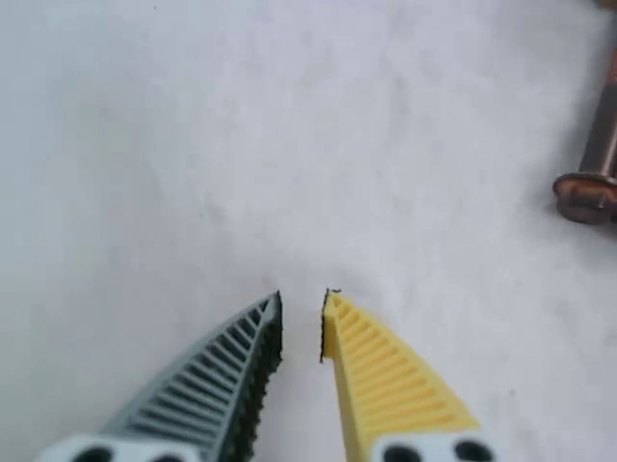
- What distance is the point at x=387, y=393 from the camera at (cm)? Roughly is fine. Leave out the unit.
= 9
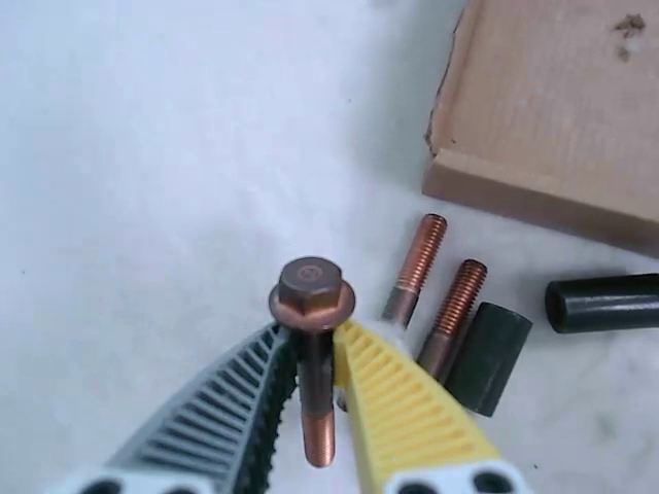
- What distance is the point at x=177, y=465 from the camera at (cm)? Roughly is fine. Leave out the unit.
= 8
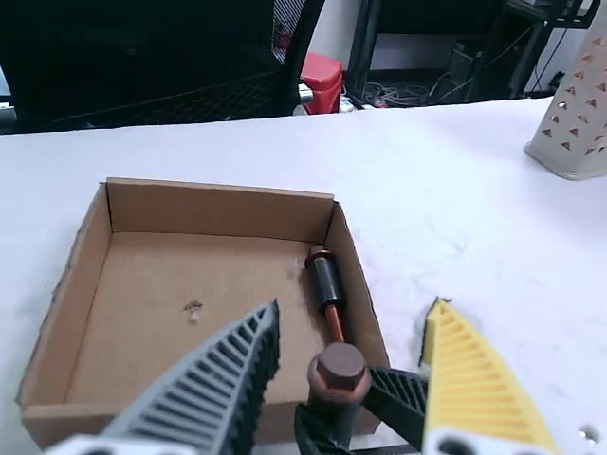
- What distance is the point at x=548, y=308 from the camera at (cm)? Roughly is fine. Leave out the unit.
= 30
